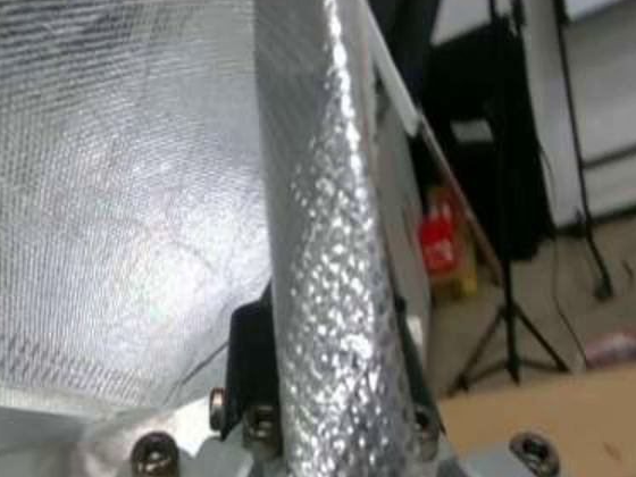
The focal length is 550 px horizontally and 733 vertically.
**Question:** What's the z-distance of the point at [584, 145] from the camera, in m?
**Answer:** 2.577 m

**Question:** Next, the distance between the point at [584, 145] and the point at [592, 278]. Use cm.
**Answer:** 49.5 cm

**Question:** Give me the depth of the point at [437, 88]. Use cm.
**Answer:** 252.6 cm

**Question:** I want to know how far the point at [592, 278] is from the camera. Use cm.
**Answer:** 234.6 cm

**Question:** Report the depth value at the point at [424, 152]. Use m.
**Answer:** 2.676 m

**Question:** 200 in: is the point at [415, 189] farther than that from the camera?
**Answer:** No

